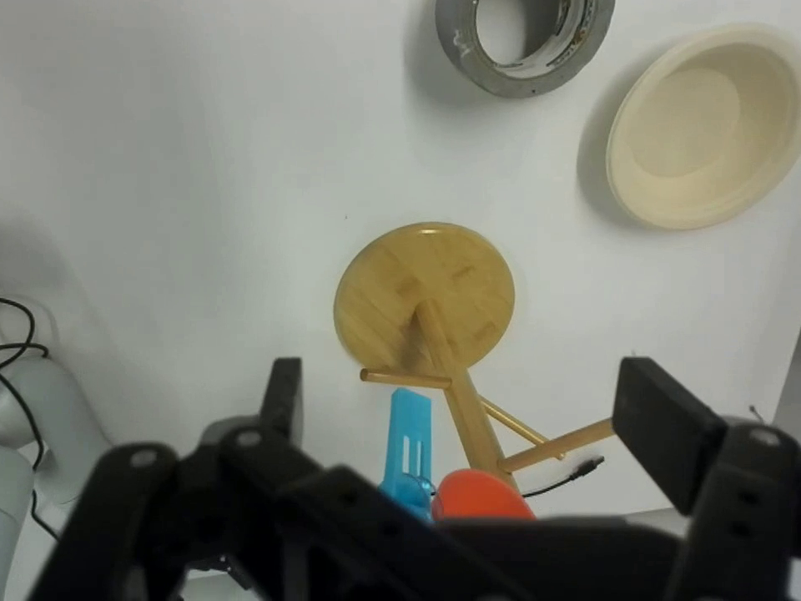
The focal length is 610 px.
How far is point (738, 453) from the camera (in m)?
0.109
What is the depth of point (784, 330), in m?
0.625
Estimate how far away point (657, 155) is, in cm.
51.6
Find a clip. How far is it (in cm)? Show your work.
Location: (409, 442)
Endpoints: (387, 451), (431, 456)
Size in the image = √((431 − 387)² + (456 − 451)²) = 44 px
Real size ≈ 2.2 cm
Distance from the camera = focal length × real size / size in the image = 610 × 2.2 / 44 = 30.5 cm
